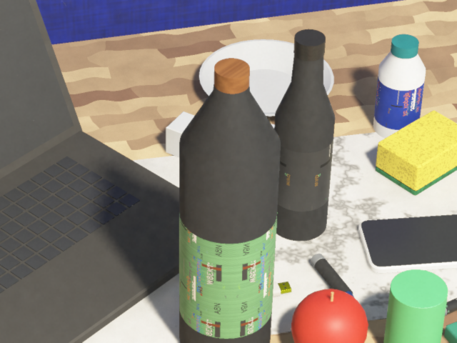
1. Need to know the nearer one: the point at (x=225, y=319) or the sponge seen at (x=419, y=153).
the point at (x=225, y=319)
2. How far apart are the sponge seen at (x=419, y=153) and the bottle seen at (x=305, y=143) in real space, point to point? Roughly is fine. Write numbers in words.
nineteen centimetres
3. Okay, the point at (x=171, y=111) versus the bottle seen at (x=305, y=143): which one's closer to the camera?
the bottle seen at (x=305, y=143)
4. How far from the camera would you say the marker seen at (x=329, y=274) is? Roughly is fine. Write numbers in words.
one hundred fifty-one centimetres
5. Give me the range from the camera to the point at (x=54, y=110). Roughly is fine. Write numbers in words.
one hundred sixty-seven centimetres
